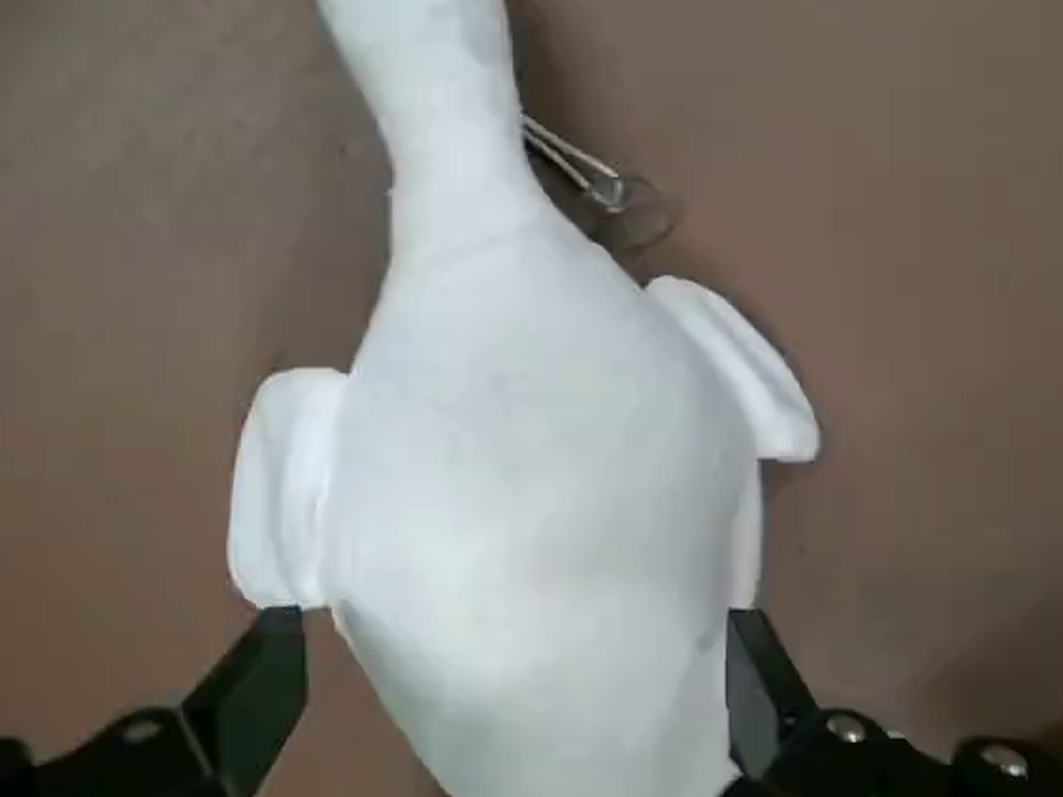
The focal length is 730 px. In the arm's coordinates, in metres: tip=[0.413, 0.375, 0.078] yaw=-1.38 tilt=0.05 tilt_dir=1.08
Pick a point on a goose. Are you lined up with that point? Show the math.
Goose: at (504, 509)
Where the gripper would land: (520, 616)
Gap right in the picture ≈ -0.003 m
Gap up in the picture ≈ 0.024 m
Picture right, in the arm's axes = (cos(yaw), sin(yaw)) = (cos(-1.38), sin(-1.38)) = (0.190, -0.982)
Picture up, in the arm's axes = (-sin(yaw), cos(yaw)) = (0.982, 0.190)
Move = gap right * picture right + gap up * picture up = -0.003 * (0.190, -0.982) + 0.024 * (0.982, 0.190) = (0.023, 0.008) m
Goal = tip + move = (0.413, 0.375) + (0.023, 0.008) = (0.436, 0.383) m
Length of the move = sqrt(0.023^2 + 0.008^2) = 0.024 m
Lined up (within 0.02 m)? 0.024 >= 0.02, so no
